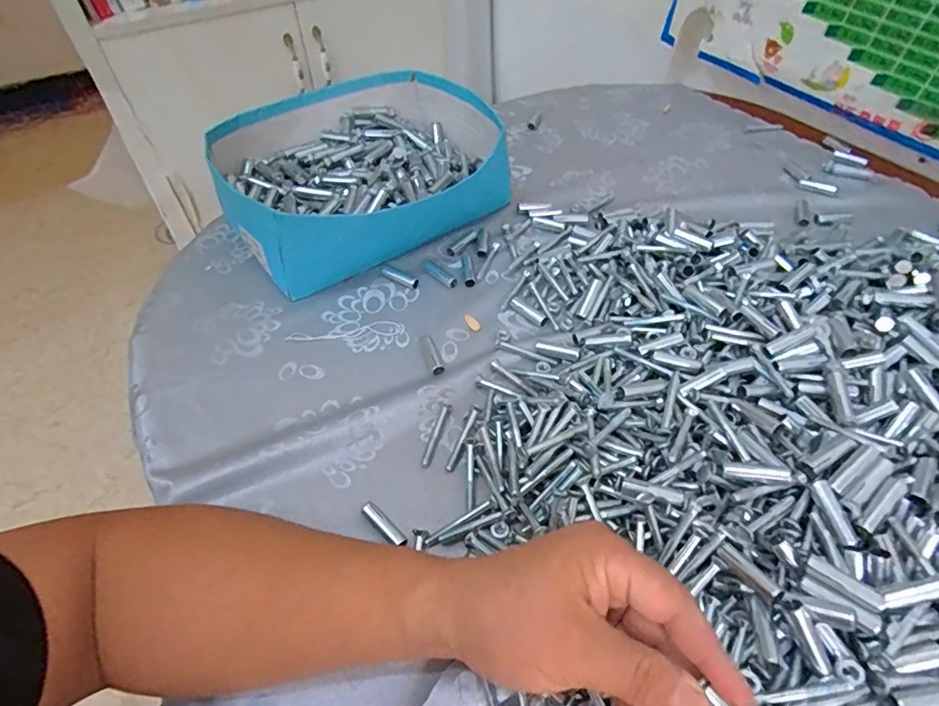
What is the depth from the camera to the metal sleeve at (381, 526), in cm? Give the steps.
Edge pixels: (364, 503), (404, 545)
Physical span across the view ≈ 4.0 cm
Apparent span = √((404 - 364)² + (545 - 503)²) = 58 px
Focal length ≈ 520 px
Depth = focal length · physical span / apparent span = 520 · 4.0 / 58 = 35.9 cm
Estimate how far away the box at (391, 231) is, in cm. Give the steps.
Edge pixels: (228, 224), (492, 109)
Physical span across the view ≈ 32.3 cm
Apparent span = √((492 - 228)² + (224 - 109)²) = 288 px
Depth = focal length · physical span / apparent span = 520 · 32.3 / 288 = 58.3 cm
